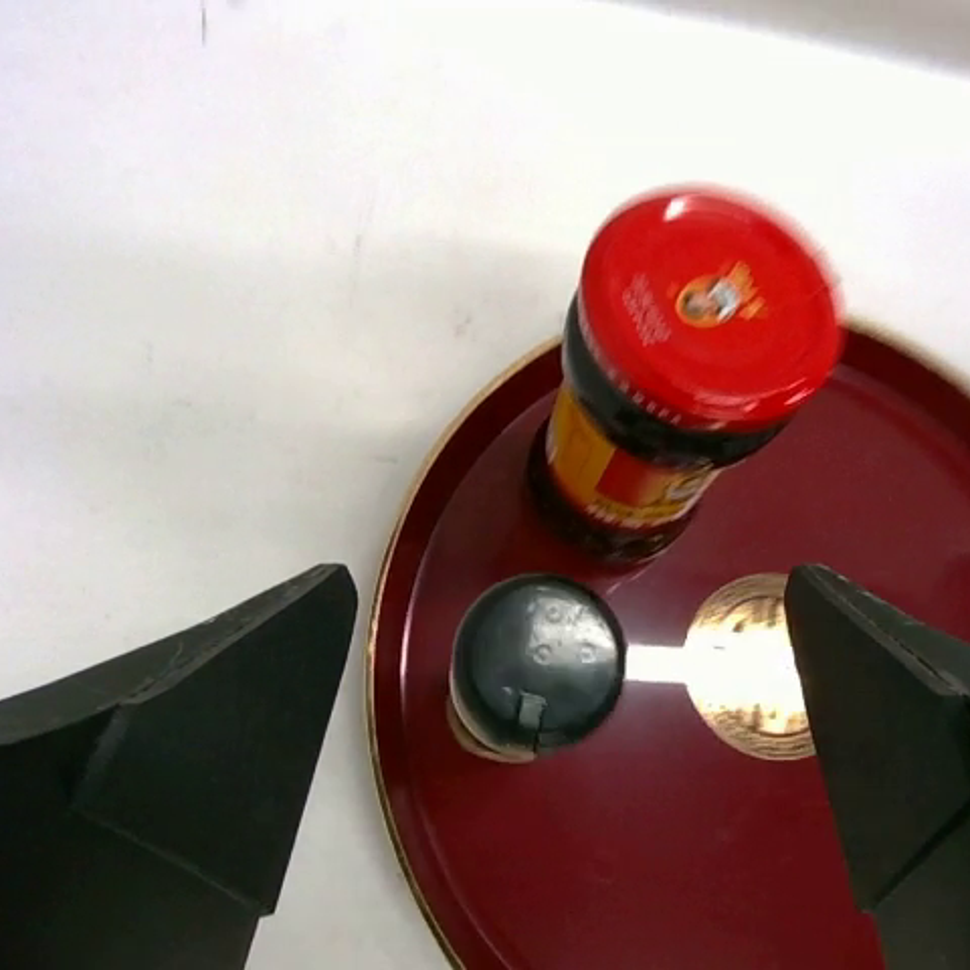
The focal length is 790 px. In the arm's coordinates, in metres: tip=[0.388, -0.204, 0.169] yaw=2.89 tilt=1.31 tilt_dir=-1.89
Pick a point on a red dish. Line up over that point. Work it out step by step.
Red dish: at (643, 847)
Spot straight below the gripper: (531, 631)
Offset right in the image ≈ 0.060 m
Offset up in the image ≈ -0.046 m
Image right, in the arm's axes = (cos(yaw), sin(yaw)) = (cos(2.89), sin(2.89)) = (-0.969, 0.249)
Image up, in the arm's axes = (-sin(yaw), cos(yaw)) = (-0.249, -0.969)
Move = offset right * image right + offset up * image up = 0.060 * (-0.969, 0.249) + (-0.046) * (-0.249, -0.969) = (-0.047, 0.060) m
Goal = tip + move = (0.388, -0.204) + (-0.047, 0.060) = (0.341, -0.144) m
Length of the move = sqrt((-0.047)^2 + 0.060^2) = 0.076 m
Lined up before the move (within 0.02 m)? 0.076 >= 0.02, so no
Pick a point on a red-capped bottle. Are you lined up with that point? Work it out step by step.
Red-capped bottle: at (702, 322)
Spot straight below the gripper: (531, 631)
Offset right in the image ≈ 0.032 m
Offset up in the image ≈ 0.067 m
Image right, in the arm's axes = (cos(yaw), sin(yaw)) = (cos(2.89), sin(2.89)) = (-0.969, 0.249)
Image up, in the arm's axes = (-sin(yaw), cos(yaw)) = (-0.249, -0.969)
Move = offset right * image right + offset up * image up = 0.032 * (-0.969, 0.249) + 0.067 * (-0.249, -0.969) = (-0.048, -0.057) m
Goal = tip + move = (0.388, -0.204) + (-0.048, -0.057) = (0.340, -0.261) m
Length of the move = sqrt((-0.048)^2 + (-0.057)^2) = 0.075 m
Lined up (within 0.02 m)? 0.075 >= 0.02, so no
